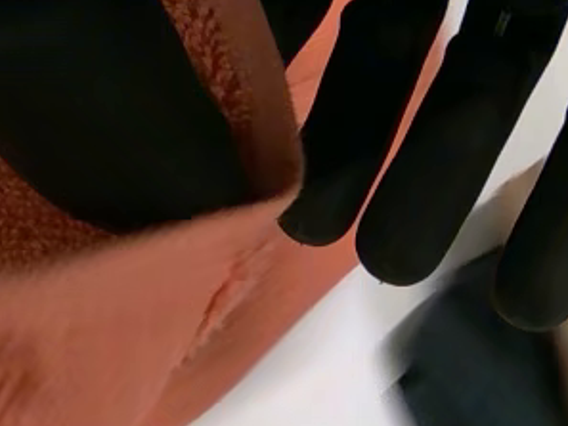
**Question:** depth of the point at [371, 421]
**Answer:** 10.4 in

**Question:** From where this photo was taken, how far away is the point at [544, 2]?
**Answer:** 5.1 in

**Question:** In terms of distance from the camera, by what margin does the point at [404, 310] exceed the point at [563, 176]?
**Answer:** 6.9 in

